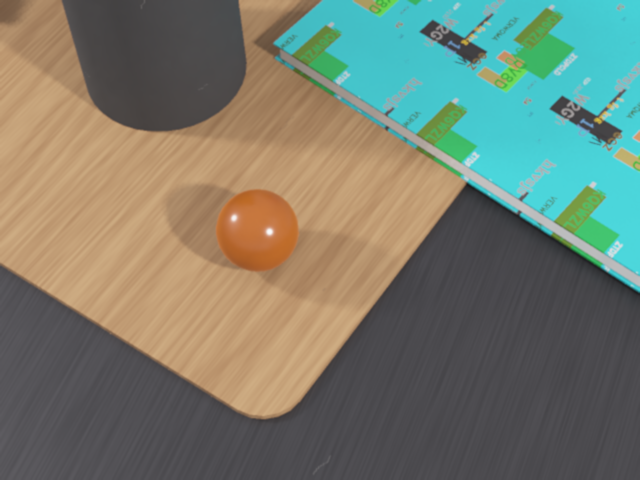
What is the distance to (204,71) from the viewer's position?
0.513 m

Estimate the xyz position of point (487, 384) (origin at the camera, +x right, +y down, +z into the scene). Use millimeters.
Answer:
(60, 52, 465)

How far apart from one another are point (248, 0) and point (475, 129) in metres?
0.126

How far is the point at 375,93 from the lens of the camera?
527mm

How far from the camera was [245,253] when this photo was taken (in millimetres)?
473

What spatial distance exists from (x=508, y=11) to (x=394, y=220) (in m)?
0.112

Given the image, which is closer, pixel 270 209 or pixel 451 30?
pixel 270 209

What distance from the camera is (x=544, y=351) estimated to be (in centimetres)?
47.2

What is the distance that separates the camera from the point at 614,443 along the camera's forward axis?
1.479ft

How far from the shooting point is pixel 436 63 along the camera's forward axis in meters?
0.534

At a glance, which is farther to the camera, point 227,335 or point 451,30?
point 451,30

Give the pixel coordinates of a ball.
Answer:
(257, 230)

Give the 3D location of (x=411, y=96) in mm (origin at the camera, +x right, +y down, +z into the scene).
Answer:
(37, -58, 525)

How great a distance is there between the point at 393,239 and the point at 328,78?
3.07 inches

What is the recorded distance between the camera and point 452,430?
1.496 feet

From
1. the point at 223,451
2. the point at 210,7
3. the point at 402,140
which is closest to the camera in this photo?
the point at 223,451

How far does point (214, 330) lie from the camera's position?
47.9 cm

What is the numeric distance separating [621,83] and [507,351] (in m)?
0.127
